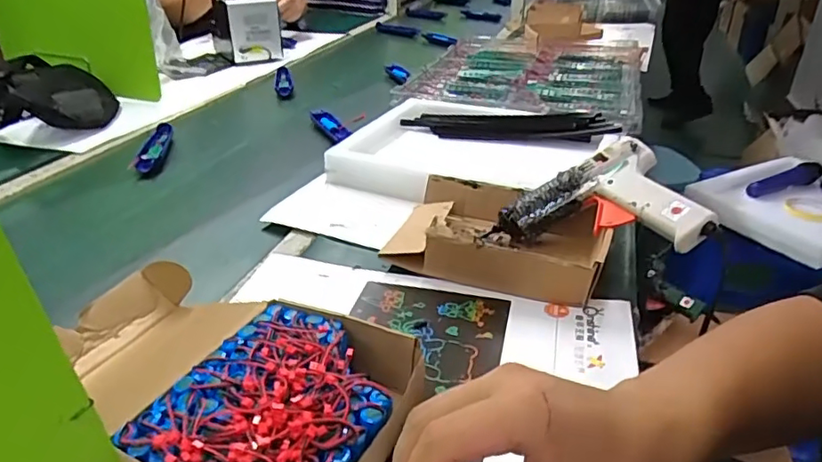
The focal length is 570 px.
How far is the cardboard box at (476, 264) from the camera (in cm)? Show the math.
Endpoints: (405, 220), (605, 261)
Physical size ≈ 21.9 cm
Size in pixels = √((605 − 405)² + (261 − 220)²) = 204 px
Depth = focal length × physical size / size in pixels = 570 × 21.9 / 204 = 61.2 cm
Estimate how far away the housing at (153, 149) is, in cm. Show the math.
Endpoints: (171, 124), (140, 175)
Physical size ≈ 9.3 cm
Size in pixels = √((171 − 140)² + (175 − 124)²) = 60 px
Depth = focal length × physical size / size in pixels = 570 × 9.3 / 60 = 88.3 cm
